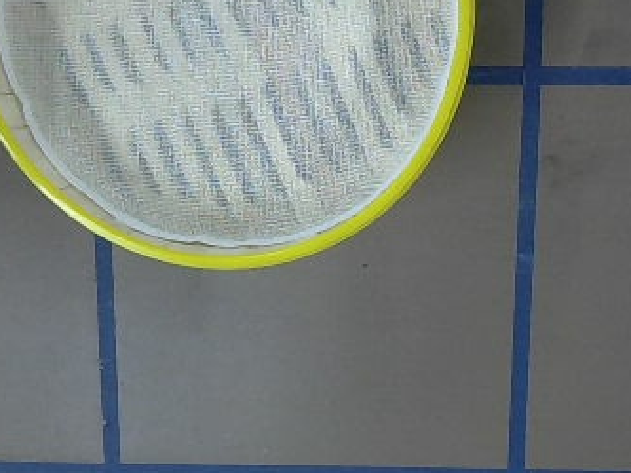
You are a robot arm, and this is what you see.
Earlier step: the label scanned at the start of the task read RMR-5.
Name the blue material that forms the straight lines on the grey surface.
Blue tape

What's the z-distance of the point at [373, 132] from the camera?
407 mm

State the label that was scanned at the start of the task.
RMR-5

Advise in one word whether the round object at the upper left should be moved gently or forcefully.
Gently

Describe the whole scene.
A round object with a bright yellow rim sits at the upper left, with a pale, woven-looking material inside it marked by bluish-grey streaks. It rests on a plain grey surface divided into a grid by blue lines.

